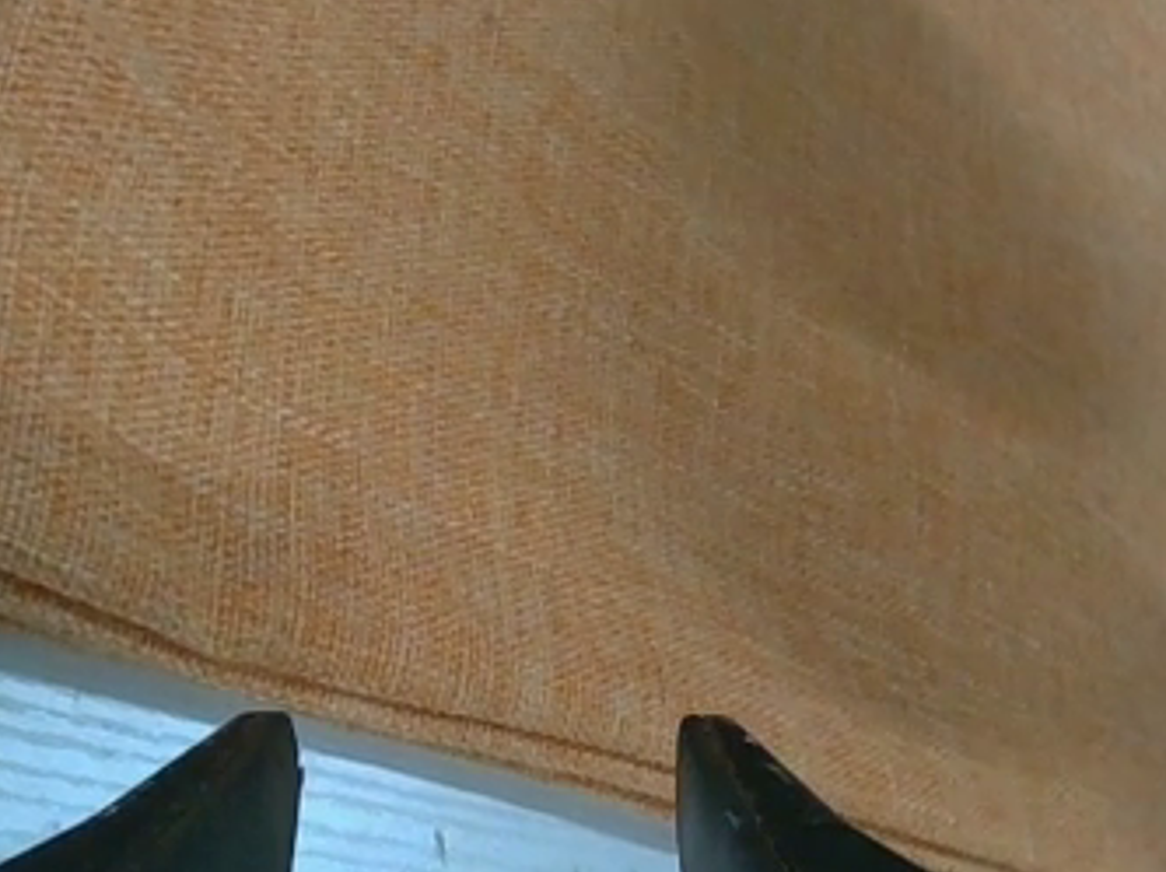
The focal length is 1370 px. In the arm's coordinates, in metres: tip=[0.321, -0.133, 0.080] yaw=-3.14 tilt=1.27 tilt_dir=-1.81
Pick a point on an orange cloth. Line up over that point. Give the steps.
Orange cloth: pixel (530, 246)
Going straight down, the gripper lands at: (217, 822)
Gap right in the image ≈ 0.049 m
Gap up in the image ≈ 0.110 m
Image right, in the arm's axes = (cos(yaw), sin(yaw)) = (cos(-3.14), sin(-3.14)) = (-1.000, -0.002)
Image up, in the arm's axes = (-sin(yaw), cos(yaw)) = (0.002, -1.000)
Move = gap right × image right + gap up × image up = 0.049 × (-1.000, -0.002) + 0.110 × (0.002, -1.000) = (-0.049, -0.110) m
Goal = tip + move = (0.321, -0.133) + (-0.049, -0.110) = (0.272, -0.243) m
Length of the move = √((-0.049)² + (-0.110)²) = 0.120 m
Lined up to begin with (within 0.02 m)? 0.120 ≥ 0.02, so no
